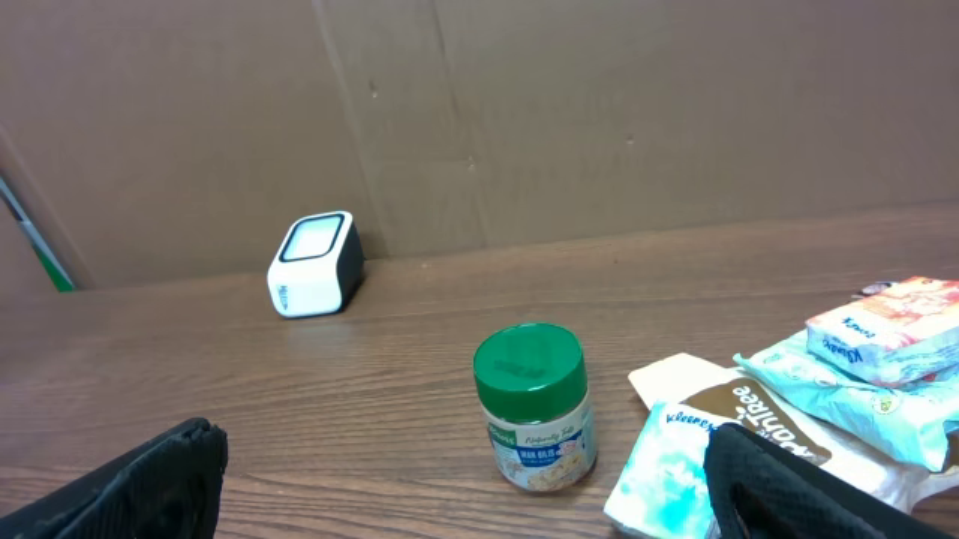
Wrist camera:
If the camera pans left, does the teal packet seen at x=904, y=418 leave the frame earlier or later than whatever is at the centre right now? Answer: earlier
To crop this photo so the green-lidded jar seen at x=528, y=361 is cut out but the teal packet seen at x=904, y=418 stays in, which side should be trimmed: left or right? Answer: left
